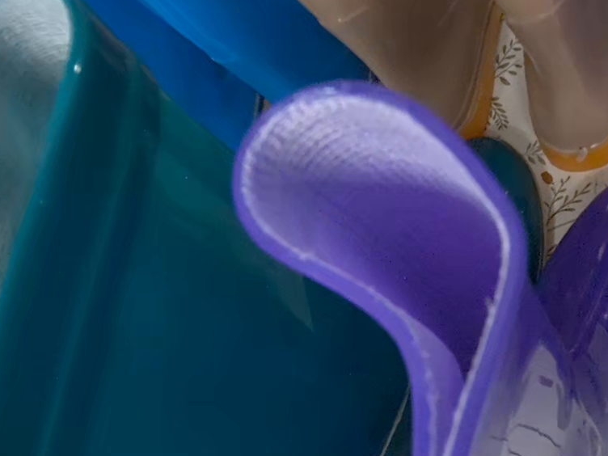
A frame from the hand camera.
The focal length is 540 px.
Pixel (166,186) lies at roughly 12.0 centimeters from the camera.
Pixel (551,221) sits 32.9 centimeters from the camera.
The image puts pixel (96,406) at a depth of 10.8 centimeters.
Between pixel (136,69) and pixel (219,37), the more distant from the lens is pixel (219,37).
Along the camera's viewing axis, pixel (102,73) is 11.2 centimeters out.
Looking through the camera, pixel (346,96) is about 8.2 centimeters away.
